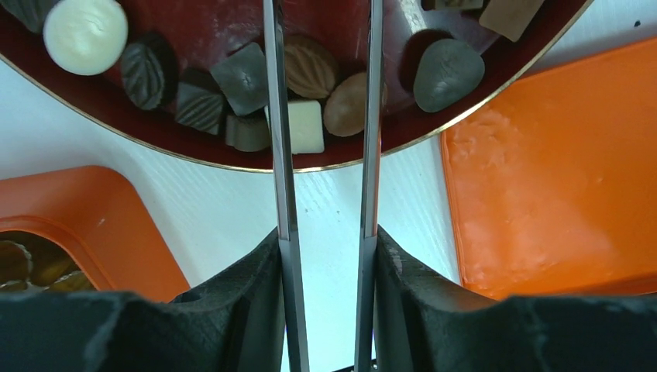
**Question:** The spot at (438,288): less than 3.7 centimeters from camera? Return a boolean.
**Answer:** false

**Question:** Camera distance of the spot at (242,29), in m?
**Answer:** 0.16 meters

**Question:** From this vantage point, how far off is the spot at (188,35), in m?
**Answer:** 0.16 meters

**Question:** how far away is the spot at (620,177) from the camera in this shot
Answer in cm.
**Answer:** 20 centimeters

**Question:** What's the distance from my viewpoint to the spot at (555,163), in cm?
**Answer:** 20 centimeters

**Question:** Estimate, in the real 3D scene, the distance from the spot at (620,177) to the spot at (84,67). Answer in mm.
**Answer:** 297 millimeters

